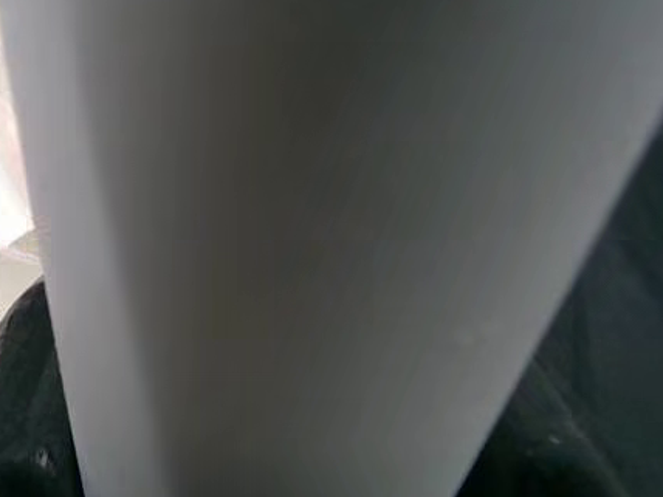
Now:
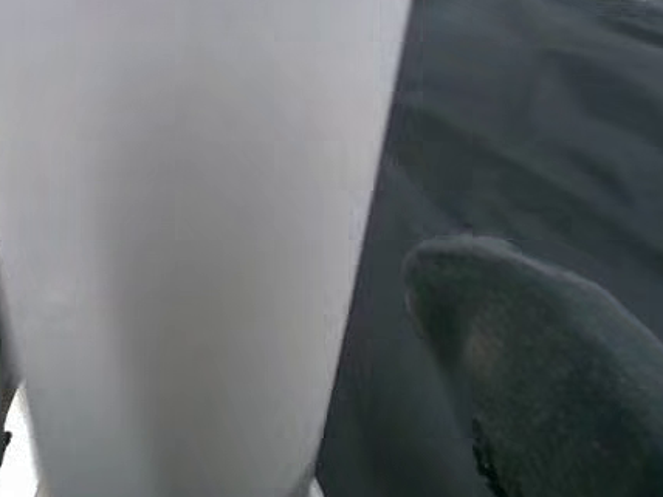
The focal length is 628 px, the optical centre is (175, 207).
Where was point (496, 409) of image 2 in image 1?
on the gripper
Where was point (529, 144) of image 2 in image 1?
out of view
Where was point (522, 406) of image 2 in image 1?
on the gripper
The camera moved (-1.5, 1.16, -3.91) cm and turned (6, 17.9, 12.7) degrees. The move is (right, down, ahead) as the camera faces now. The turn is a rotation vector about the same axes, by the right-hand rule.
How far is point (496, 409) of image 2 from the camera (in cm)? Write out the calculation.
In image 1: it moves with the camera, so can't triangulate
Estimated depth ≈ 7.8 cm
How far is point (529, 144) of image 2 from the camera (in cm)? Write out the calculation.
In image 1: out of view, so can't triangulate
Estimated depth ≈ 27.7 cm
